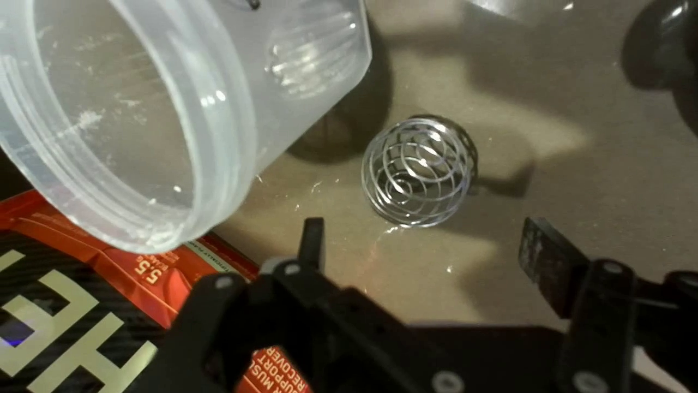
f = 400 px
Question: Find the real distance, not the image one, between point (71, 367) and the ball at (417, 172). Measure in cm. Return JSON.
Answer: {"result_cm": 22.0}

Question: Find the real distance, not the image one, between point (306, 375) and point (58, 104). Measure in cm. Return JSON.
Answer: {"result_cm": 12.4}

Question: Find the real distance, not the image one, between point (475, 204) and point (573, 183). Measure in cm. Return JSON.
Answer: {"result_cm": 4.9}

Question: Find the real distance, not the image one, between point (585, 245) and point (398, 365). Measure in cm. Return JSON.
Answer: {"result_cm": 17.3}

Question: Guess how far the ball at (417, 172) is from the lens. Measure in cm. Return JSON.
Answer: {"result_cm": 22.5}

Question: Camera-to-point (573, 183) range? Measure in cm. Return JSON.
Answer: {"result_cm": 19.2}

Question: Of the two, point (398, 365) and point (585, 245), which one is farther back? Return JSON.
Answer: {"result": "point (585, 245)"}

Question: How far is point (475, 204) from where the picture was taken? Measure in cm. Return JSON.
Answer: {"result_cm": 22.0}

